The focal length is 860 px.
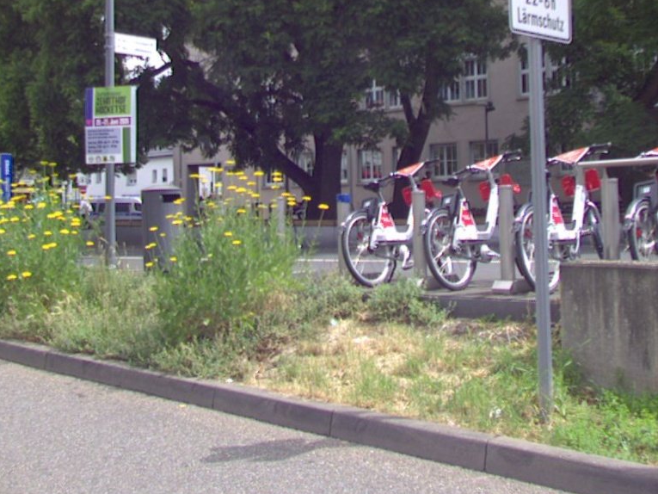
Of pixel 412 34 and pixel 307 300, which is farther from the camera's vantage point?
pixel 412 34

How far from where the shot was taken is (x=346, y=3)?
1585 centimetres

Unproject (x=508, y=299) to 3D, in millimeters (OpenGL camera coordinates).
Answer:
(1259, -345, -6189)

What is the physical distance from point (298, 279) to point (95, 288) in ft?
8.63

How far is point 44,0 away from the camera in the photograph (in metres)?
16.7

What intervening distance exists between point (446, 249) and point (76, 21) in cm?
1248

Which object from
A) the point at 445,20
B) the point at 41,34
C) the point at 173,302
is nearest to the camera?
the point at 173,302

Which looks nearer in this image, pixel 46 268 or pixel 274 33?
pixel 46 268

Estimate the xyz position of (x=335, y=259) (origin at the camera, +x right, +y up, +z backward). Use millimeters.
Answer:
(52, -100, -7491)

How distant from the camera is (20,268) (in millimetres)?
7909

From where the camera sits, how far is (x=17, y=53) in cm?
1964

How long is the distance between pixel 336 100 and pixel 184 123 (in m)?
4.17

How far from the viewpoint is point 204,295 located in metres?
6.46

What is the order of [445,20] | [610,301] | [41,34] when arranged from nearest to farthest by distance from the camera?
[610,301], [445,20], [41,34]

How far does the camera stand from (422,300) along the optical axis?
654 cm

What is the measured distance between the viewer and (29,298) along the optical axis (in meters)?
7.54

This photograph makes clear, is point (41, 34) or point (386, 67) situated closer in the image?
point (386, 67)

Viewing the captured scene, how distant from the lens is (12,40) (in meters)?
20.0

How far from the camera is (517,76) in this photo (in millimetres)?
35684

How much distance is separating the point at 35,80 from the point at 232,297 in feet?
43.3

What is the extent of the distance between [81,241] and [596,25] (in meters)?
11.4

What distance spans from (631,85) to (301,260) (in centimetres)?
1778

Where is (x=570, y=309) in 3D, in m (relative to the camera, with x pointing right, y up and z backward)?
(1.57, -0.38, -5.77)
